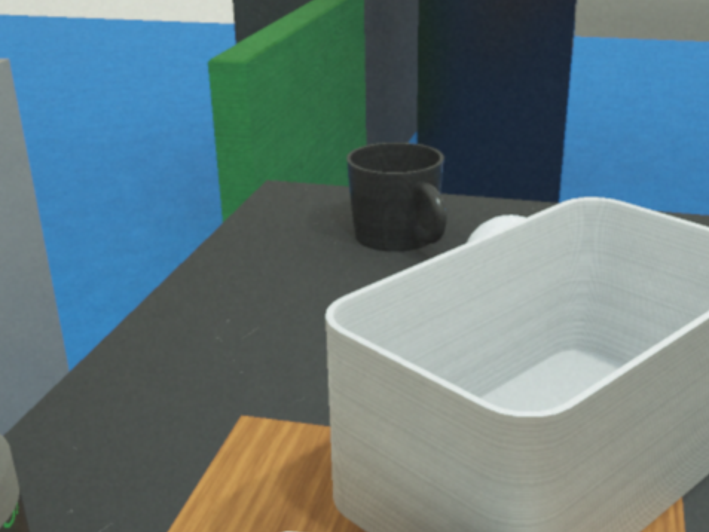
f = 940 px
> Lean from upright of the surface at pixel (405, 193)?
~4°
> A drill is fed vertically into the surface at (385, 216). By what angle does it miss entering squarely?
~85°
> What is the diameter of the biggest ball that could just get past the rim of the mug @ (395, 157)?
~7.3 cm
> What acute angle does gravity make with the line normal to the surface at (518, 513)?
~90°
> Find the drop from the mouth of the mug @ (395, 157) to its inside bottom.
~6.0 cm
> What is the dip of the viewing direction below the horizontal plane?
~25°
